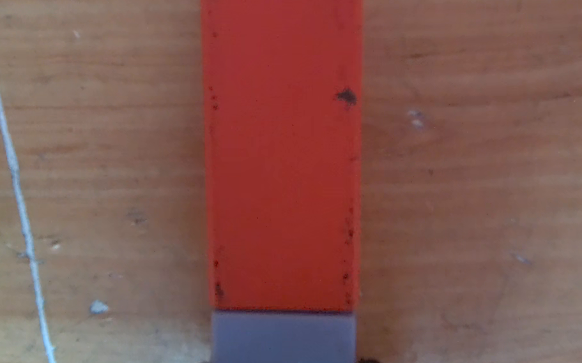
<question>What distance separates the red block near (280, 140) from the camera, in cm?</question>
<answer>approx. 7.7 centimetres</answer>
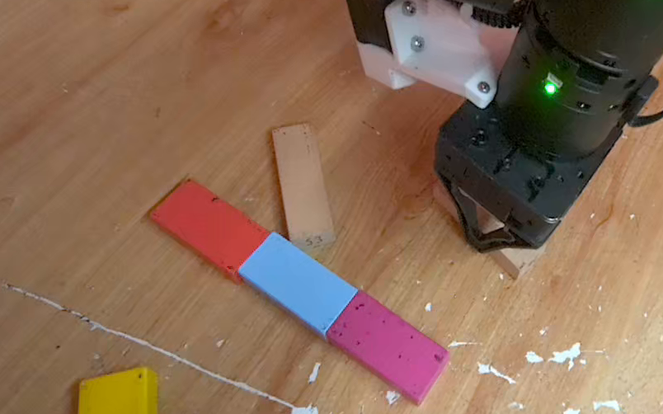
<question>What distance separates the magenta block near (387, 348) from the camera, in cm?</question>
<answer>approx. 29.6 centimetres</answer>
